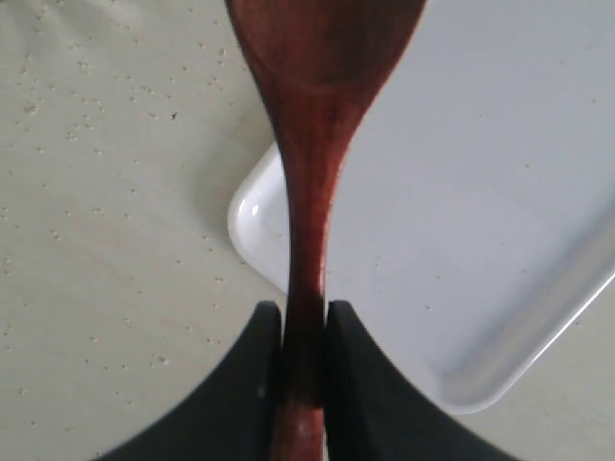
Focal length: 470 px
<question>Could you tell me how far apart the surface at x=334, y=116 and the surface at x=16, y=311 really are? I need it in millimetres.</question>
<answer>280 mm.</answer>
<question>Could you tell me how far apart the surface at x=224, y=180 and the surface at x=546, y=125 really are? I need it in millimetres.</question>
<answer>185 mm.</answer>
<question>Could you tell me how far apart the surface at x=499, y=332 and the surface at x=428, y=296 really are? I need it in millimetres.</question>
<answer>49 mm.</answer>
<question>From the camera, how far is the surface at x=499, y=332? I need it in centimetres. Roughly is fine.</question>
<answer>29 cm.</answer>
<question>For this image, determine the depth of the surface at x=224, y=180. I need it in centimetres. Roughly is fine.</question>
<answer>28 cm.</answer>
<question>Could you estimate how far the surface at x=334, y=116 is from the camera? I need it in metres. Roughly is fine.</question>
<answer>0.10 m.</answer>
